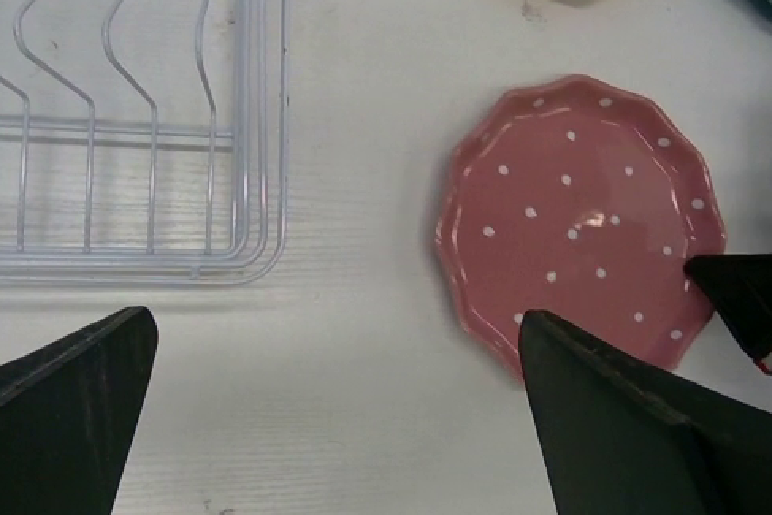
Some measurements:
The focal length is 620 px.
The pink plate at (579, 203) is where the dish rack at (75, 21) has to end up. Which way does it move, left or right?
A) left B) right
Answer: B
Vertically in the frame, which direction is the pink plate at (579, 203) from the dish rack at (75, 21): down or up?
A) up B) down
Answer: B
